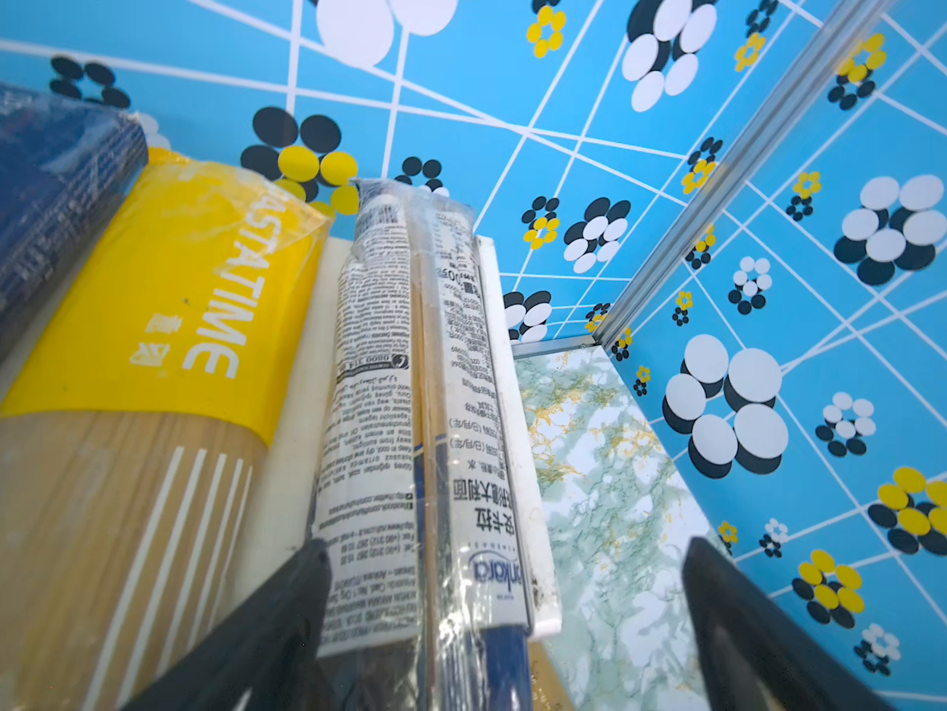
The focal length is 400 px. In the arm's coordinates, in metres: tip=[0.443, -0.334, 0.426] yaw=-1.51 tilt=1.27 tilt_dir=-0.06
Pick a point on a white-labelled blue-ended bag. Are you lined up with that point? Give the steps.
White-labelled blue-ended bag: at (403, 380)
Where the gripper would land if lowered vertically: (456, 598)
Offset right in the picture ≈ -0.027 m
Offset up in the picture ≈ 0.065 m
Picture right, in the arm's axes = (cos(yaw), sin(yaw)) = (cos(-1.51), sin(-1.51)) = (0.061, -0.998)
Picture up, in the arm's axes = (-sin(yaw), cos(yaw)) = (0.998, 0.061)
Move = offset right * picture right + offset up * picture up = -0.027 * (0.061, -0.998) + 0.065 * (0.998, 0.061) = (0.063, 0.031) m
Goal = tip + move = (0.443, -0.334) + (0.063, 0.031) = (0.506, -0.303) m
Distance to move = sqrt(0.063^2 + 0.031^2) = 0.070 m
Lined up (within 0.02 m)? 0.070 >= 0.02, so no
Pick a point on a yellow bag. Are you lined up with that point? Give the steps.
Yellow bag: at (158, 321)
Where the gripper would land if lowered vertically: (456, 598)
Offset right in the picture ≈ -0.115 m
Offset up in the picture ≈ 0.073 m
Picture right, in the arm's axes = (cos(yaw), sin(yaw)) = (cos(-1.51), sin(-1.51)) = (0.061, -0.998)
Picture up, in the arm's axes = (-sin(yaw), cos(yaw)) = (0.998, 0.061)
Move = offset right * picture right + offset up * picture up = -0.115 * (0.061, -0.998) + 0.073 * (0.998, 0.061) = (0.066, 0.119) m
Goal = tip + move = (0.443, -0.334) + (0.066, 0.119) = (0.509, -0.215) m
Distance to move = sqrt(0.066^2 + 0.119^2) = 0.136 m
Lined up (within 0.02 m)? 0.136 >= 0.02, so no
